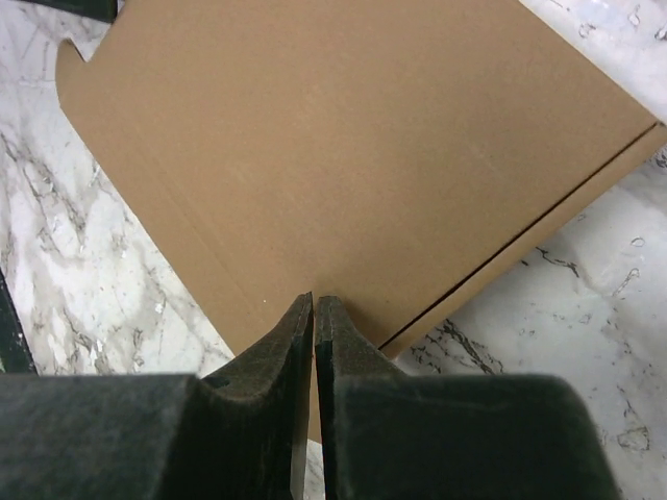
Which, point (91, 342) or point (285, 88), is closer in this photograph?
point (285, 88)

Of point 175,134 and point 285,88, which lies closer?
point 285,88

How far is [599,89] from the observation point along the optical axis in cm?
11.8

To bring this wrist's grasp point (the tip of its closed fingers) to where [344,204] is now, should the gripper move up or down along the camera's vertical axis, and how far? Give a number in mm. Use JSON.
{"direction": "up", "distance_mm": 36}

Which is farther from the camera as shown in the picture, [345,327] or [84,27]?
[84,27]

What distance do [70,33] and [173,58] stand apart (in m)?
0.15

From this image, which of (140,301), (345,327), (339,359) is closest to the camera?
(339,359)

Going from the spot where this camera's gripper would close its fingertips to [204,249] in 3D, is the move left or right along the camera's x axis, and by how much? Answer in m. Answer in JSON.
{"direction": "left", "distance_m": 0.050}

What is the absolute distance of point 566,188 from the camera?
0.12 m

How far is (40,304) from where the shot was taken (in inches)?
12.07

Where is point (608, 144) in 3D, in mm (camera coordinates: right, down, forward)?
(79, -31, 118)

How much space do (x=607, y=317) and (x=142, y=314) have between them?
0.24m

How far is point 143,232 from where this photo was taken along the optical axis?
0.25 meters

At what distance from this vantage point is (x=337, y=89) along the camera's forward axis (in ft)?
0.49

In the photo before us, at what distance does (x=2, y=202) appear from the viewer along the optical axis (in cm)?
32.3

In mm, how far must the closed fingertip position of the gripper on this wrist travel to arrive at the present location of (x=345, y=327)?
42

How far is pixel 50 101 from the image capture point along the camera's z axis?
28.6 centimetres

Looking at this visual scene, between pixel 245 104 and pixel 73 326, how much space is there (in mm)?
224

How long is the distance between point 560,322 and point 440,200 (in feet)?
0.21

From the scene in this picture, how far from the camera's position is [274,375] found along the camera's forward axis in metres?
0.08

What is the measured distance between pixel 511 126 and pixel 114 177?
176 millimetres

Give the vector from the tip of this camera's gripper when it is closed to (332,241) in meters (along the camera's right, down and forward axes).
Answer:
(0.006, -0.022, 0.005)

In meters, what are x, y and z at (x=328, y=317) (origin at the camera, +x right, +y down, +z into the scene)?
(-0.002, 0.019, 0.118)

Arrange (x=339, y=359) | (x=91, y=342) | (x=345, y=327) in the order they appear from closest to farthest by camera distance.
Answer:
1. (x=339, y=359)
2. (x=345, y=327)
3. (x=91, y=342)

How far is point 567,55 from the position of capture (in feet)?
0.40

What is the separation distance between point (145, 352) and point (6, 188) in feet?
0.63

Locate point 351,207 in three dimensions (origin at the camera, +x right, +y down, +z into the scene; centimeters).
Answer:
(0.6, -1.6, 15.1)
